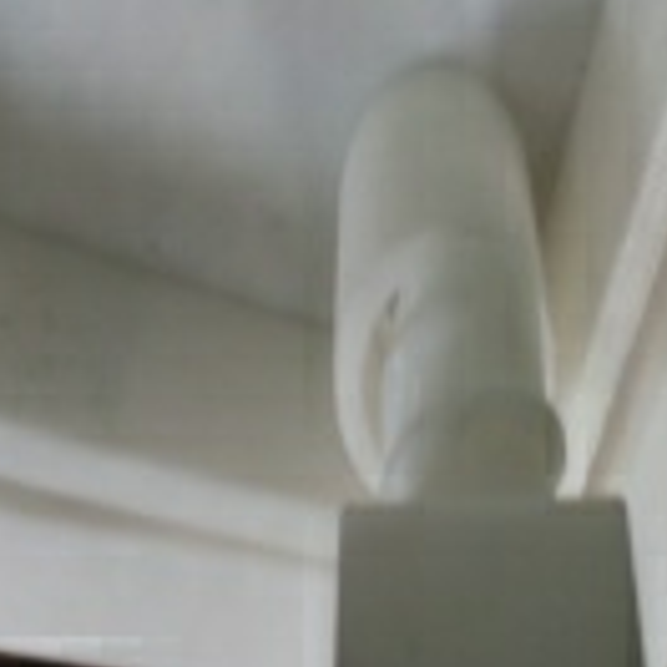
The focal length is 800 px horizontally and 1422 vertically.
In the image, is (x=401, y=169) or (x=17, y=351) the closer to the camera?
(x=401, y=169)

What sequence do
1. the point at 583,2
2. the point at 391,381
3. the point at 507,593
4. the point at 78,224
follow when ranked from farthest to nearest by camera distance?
the point at 78,224
the point at 583,2
the point at 391,381
the point at 507,593

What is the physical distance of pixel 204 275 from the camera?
0.470 feet

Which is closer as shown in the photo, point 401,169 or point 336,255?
point 401,169

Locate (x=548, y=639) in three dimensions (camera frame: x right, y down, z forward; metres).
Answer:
(0.019, 0.016, 0.070)

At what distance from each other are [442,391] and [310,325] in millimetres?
63

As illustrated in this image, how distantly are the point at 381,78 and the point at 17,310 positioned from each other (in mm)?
61

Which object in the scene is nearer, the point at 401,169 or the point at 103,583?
the point at 401,169

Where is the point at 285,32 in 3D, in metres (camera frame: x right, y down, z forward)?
(-0.007, -0.026, 0.125)

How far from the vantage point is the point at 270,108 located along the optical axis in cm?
13.0

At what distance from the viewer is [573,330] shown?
12.0cm

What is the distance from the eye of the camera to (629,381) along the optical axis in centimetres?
11.7

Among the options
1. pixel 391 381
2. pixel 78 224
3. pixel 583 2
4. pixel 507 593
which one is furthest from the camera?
pixel 78 224

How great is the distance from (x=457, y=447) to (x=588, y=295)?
1.72 inches

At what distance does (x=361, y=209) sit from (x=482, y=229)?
2.8cm

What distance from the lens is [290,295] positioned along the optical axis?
0.144m

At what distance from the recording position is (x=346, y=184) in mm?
127

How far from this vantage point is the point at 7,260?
0.456 feet

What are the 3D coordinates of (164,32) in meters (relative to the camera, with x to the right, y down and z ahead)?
(-0.026, -0.026, 0.127)

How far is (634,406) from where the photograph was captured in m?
0.118

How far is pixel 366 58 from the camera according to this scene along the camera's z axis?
0.126 m

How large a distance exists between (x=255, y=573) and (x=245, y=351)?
0.84 inches
